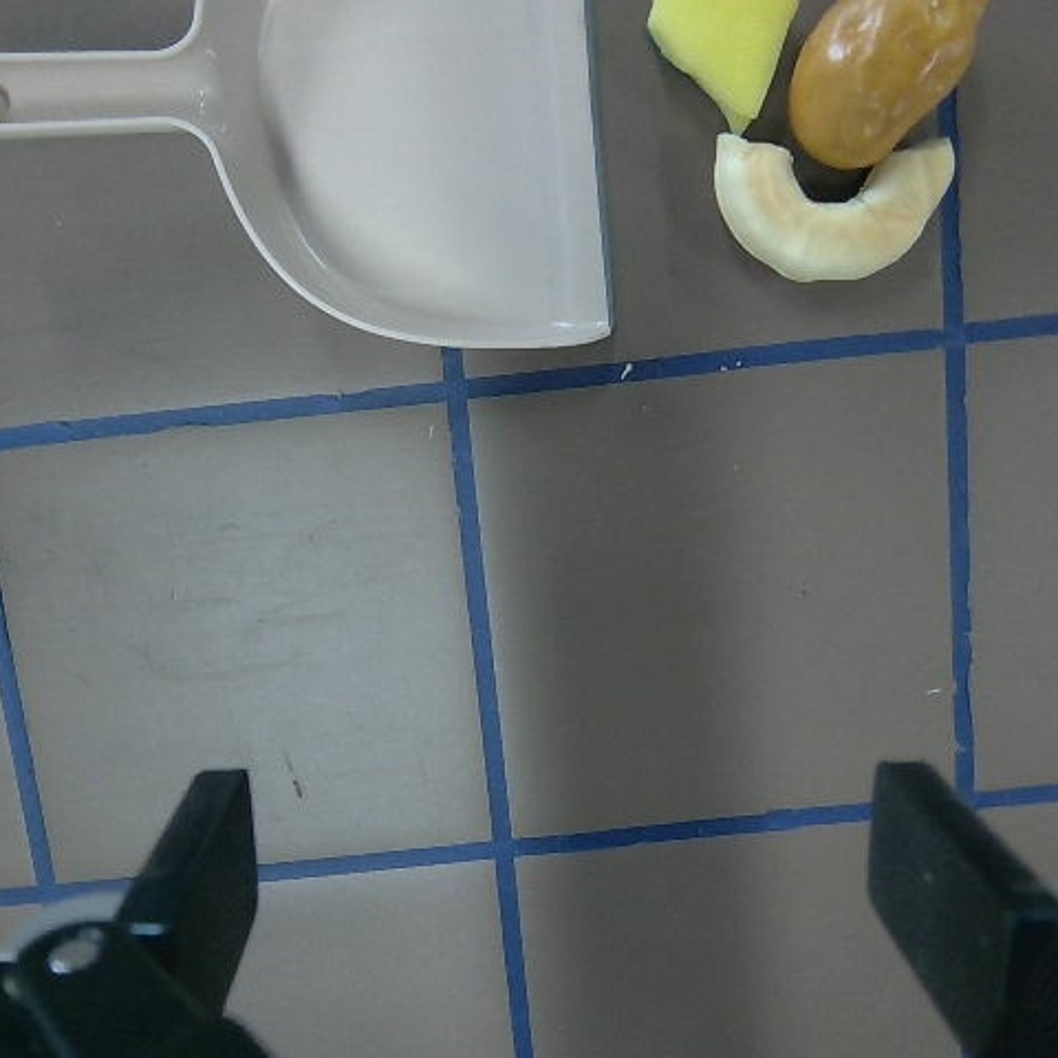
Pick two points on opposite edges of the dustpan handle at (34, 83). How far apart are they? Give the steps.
Real size ~ 3.0 cm
Edges: (34, 54), (36, 136)
Size in pixels = sqrt((36 - 34)**2 + (136 - 54)**2) = 82 px
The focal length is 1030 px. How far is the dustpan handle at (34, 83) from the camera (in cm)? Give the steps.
Distance from the camera = focal length * real size / size in pixels = 1030 * 3.0 / 82 = 37.7 cm
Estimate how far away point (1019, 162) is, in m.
0.48
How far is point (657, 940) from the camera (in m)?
0.54
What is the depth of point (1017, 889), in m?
0.11
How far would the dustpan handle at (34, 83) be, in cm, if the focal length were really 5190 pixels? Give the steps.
Distance from the camera = focal length * real size / size in pixels = 5190 * 3.0 / 82 = 189.9 cm
